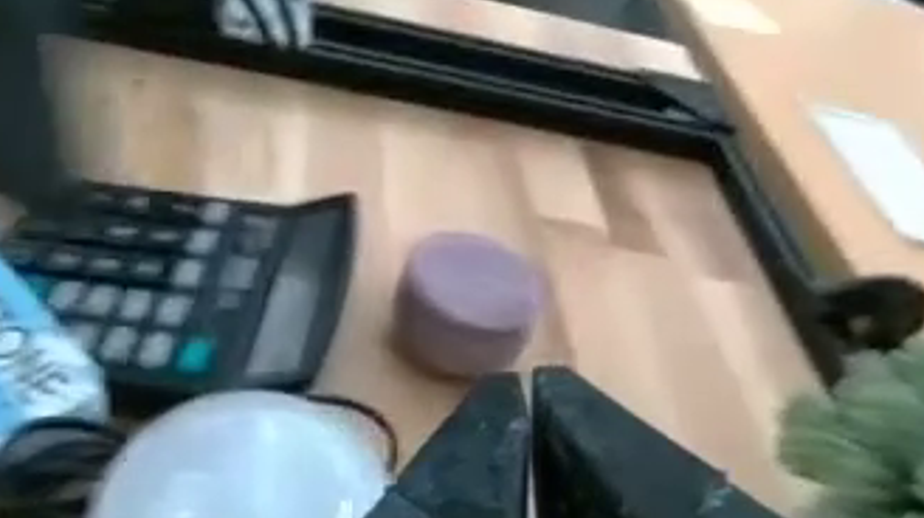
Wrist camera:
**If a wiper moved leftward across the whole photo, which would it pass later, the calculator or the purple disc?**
The calculator.

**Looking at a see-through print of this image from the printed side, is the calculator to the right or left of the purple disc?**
Left.

